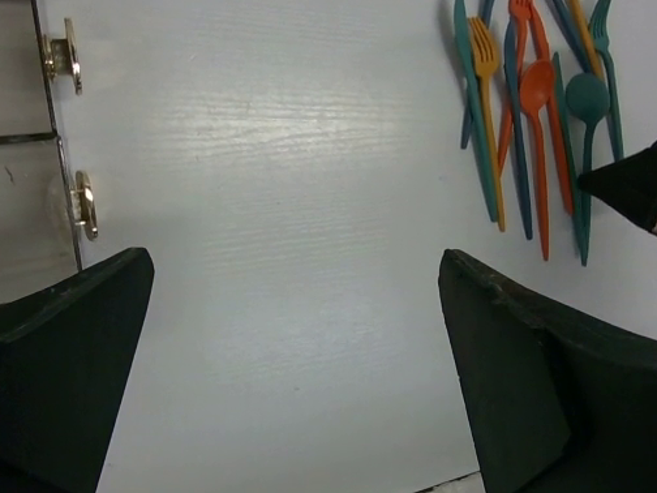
Operator: I need to know which of the teal fork @ 602,7 and the teal knife @ 460,20 is closer to the gripper fingertips.
Robot: teal knife
Operator: Would the orange spoon @ 539,77 remain out ahead of the end effector after it moves 30 inches forward?
Robot: no
Operator: Left/right offset of the orange spoon @ 539,77 with respect to the end effector in inches? Digits only. Use signs: + is right.
Robot: 7.6
